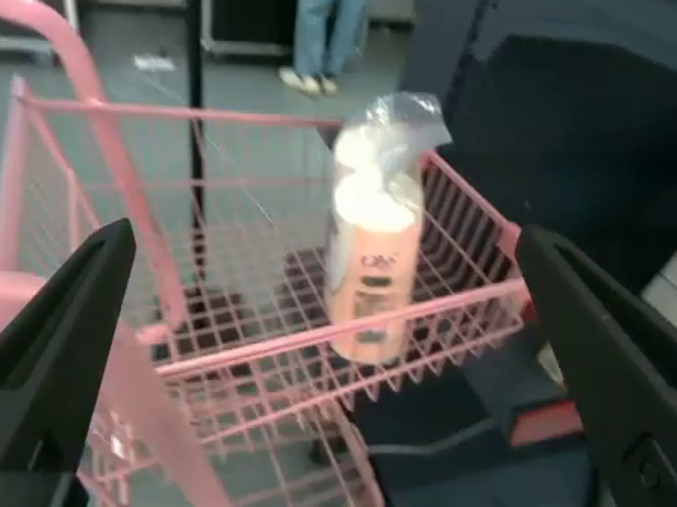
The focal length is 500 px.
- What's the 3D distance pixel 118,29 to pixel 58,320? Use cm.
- About 283 centimeters.
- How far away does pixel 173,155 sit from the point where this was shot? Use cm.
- About 174 centimeters.
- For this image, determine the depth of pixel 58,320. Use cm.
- About 9 centimeters.
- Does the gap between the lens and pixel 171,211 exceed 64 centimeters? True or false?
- True.
